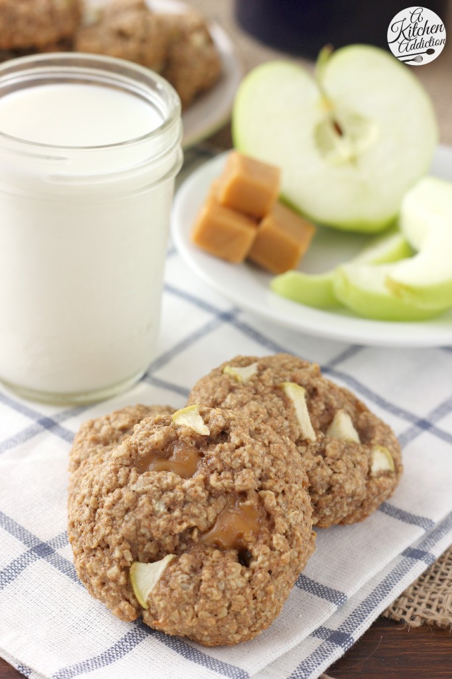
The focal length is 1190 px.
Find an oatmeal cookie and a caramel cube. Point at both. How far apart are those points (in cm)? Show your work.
Oatmeal cookie: pixel (195, 524), depth ≈ 31.3 cm
Caramel cube: pixel (281, 239), depth ≈ 44.7 cm
Difference across the image ≈ 9.1 cm
Depth difference = 44.7 - 31.3 = 13.4 cm
Distance = √(difference across the image² + depth difference²) = √(9.1² + 13.4²) = 16.2 cm
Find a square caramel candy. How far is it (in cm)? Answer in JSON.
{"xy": [223, 230], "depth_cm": 43.8}
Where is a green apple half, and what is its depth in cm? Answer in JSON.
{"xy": [340, 134], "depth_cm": 48.4}
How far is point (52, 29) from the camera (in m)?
0.489
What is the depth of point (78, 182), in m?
0.344
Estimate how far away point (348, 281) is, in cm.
42.2
